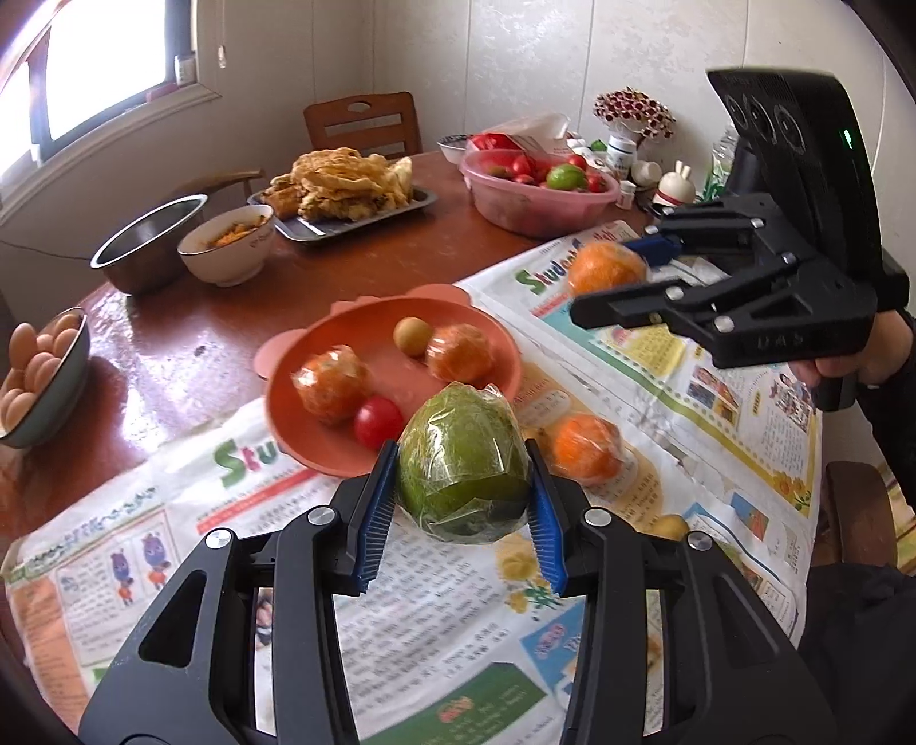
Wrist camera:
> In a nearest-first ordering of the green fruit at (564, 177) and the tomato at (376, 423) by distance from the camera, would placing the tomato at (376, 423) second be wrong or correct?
wrong
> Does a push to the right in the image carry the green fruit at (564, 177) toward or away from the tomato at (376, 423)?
away from
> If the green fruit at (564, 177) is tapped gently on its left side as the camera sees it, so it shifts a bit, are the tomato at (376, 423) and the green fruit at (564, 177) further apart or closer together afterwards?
further apart
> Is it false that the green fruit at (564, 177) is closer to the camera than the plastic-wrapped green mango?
yes
